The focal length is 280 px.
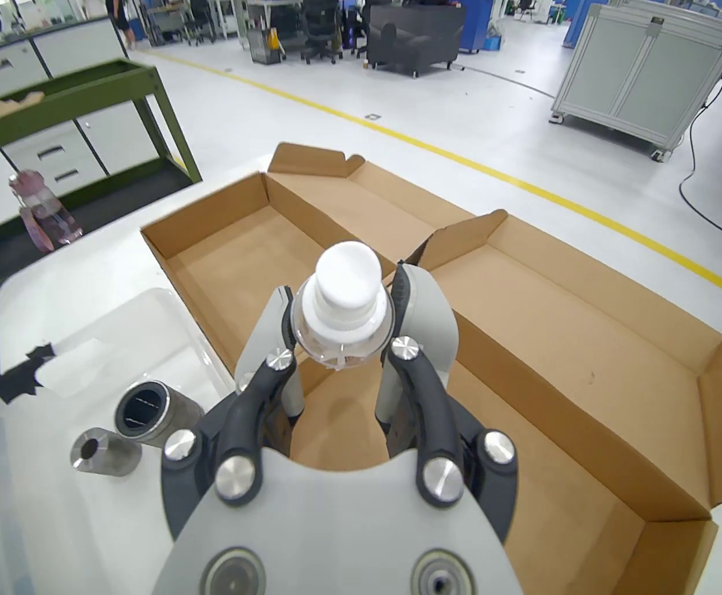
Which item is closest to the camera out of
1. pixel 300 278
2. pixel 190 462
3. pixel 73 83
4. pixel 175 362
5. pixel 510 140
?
pixel 190 462

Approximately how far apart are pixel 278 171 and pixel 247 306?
0.26m

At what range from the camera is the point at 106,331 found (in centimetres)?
26.1

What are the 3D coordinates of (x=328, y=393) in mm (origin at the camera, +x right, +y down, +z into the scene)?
(-38, 107, 308)

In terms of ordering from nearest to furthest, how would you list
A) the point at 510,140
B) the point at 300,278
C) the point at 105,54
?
the point at 300,278 < the point at 105,54 < the point at 510,140

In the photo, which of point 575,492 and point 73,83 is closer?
point 575,492

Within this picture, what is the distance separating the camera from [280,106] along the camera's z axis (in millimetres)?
2576

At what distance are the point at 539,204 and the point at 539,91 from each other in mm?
2653

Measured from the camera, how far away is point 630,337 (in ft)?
1.11

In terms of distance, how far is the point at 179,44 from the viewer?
15.945 feet

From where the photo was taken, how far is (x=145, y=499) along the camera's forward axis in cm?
25.1

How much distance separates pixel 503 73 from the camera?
11.706ft

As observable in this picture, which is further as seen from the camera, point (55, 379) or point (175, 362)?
point (175, 362)

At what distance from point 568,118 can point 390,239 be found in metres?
3.36

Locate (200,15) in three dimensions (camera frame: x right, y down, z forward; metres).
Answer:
(-2.843, -5.017, 4.268)

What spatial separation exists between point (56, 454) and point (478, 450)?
0.43 meters

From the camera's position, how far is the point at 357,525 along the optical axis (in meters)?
0.05

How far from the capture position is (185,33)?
4504 millimetres

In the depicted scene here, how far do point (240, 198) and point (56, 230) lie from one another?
716 millimetres

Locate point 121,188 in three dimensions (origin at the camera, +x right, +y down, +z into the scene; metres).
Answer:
(-0.847, -0.384, 0.897)

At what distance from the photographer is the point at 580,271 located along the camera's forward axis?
0.39 m

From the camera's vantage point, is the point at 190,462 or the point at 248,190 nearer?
the point at 190,462

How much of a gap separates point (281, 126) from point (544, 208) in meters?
2.11
